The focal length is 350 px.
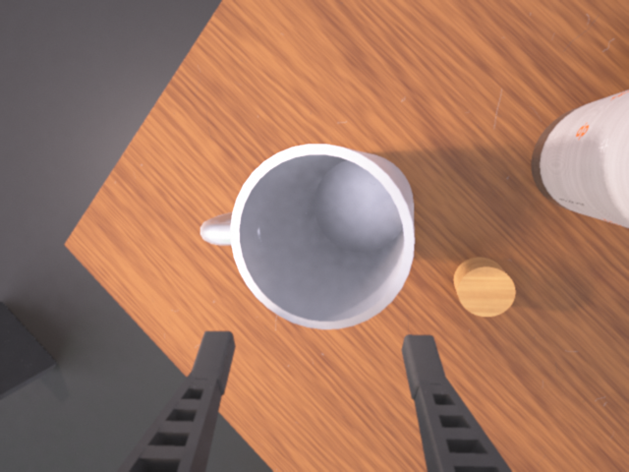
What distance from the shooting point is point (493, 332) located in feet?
0.71

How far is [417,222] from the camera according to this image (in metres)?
0.22

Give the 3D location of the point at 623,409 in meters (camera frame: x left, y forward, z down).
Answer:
(-0.183, 0.206, 0.103)

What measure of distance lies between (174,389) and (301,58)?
1218 mm

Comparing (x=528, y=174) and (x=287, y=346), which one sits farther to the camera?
(x=287, y=346)

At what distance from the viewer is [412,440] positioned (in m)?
0.25

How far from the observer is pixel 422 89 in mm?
201

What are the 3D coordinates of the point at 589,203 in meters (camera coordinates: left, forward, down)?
(-0.111, 0.141, -0.013)

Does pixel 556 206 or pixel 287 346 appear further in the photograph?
pixel 287 346

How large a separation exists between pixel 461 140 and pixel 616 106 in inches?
3.14

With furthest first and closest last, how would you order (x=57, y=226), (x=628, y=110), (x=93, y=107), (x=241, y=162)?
1. (x=57, y=226)
2. (x=93, y=107)
3. (x=241, y=162)
4. (x=628, y=110)

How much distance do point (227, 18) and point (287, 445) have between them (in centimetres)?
31.3

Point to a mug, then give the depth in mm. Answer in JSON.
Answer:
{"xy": [321, 234], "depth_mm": 226}

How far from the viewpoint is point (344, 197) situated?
0.22 meters

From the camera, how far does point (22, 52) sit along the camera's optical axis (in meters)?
1.05

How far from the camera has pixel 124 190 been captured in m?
0.27

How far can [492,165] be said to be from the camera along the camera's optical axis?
199mm

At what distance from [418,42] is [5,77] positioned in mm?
1414

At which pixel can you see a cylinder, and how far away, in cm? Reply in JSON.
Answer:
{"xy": [484, 287], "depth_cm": 19.3}
